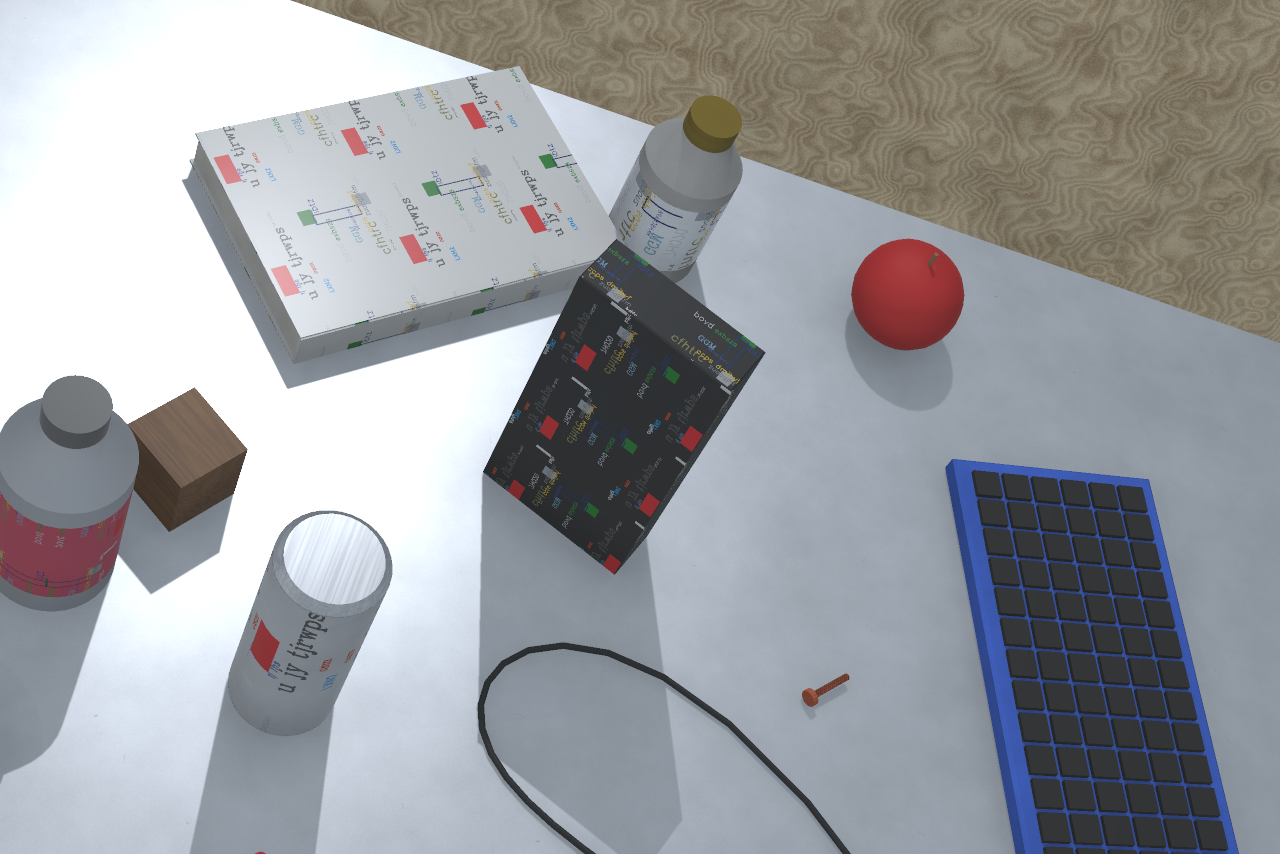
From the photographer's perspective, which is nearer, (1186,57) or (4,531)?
(4,531)

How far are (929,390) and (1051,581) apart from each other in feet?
0.463

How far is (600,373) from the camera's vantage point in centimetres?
102.8

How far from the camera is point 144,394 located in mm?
1096

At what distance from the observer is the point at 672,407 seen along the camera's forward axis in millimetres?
1014

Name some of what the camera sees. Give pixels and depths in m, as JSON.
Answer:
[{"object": "box", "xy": [619, 405], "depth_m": 1.035}, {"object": "bottle", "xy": [680, 186], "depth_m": 1.172}]

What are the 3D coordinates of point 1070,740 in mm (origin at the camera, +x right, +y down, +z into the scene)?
(232, 169, 1142)

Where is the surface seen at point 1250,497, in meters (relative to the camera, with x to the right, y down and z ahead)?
(0.375, 0.043, 1.302)

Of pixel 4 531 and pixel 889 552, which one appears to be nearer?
pixel 4 531

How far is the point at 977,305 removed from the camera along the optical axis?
131.6cm

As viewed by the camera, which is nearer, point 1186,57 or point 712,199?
point 712,199

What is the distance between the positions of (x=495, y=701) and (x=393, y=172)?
316 millimetres

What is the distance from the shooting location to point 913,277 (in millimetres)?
1229

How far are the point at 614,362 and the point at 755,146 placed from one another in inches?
29.23

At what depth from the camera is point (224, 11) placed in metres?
1.251

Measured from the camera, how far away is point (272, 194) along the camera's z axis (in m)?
1.160

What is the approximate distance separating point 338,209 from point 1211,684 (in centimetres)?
56.3

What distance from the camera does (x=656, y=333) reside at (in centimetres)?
98.7
